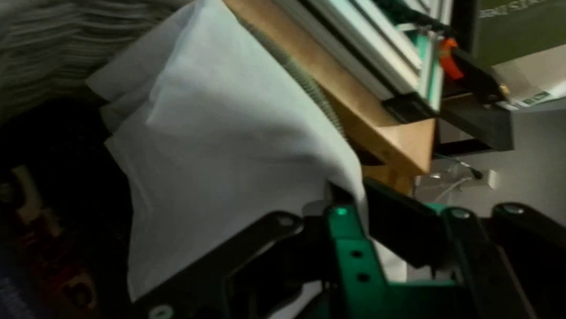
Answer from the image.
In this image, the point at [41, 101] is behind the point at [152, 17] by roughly 84 millimeters.
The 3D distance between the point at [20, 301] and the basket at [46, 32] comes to 160 millimeters.
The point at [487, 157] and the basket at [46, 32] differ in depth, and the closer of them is the basket at [46, 32].
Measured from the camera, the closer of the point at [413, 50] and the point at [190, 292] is the point at [190, 292].
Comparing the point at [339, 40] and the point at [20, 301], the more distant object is the point at [339, 40].
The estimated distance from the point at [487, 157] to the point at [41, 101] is 1491 millimeters.
